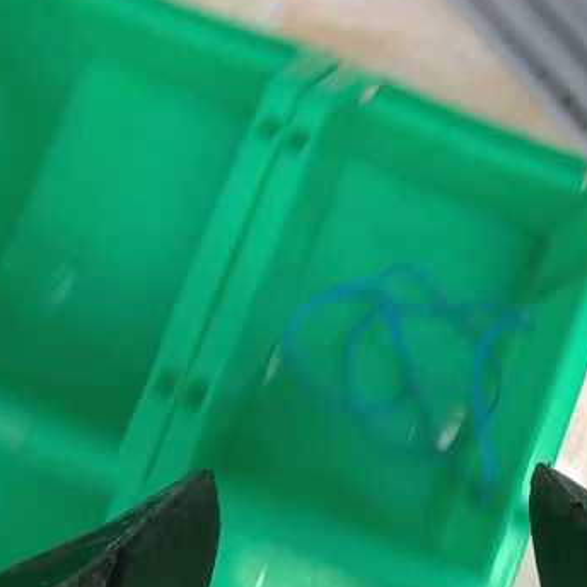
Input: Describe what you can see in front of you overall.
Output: Green plastic bins sit side by side on a pale, light-brown surface, and a loose tangle of blue cord lies in the one on the right. Dark gripper fingers show at the bottom corners, and something grey with ridges is in the top right corner. The picture is somewhat blurry.
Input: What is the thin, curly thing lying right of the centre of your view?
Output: A blue cord or string
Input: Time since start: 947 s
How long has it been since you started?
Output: 947 s
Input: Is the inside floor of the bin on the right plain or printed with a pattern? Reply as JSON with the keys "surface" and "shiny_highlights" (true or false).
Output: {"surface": "plain", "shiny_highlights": true}
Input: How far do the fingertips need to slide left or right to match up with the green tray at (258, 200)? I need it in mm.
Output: Approximately 39 millimeters to the left.
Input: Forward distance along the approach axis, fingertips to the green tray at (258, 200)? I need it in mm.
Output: I'd say 106 millimeters.
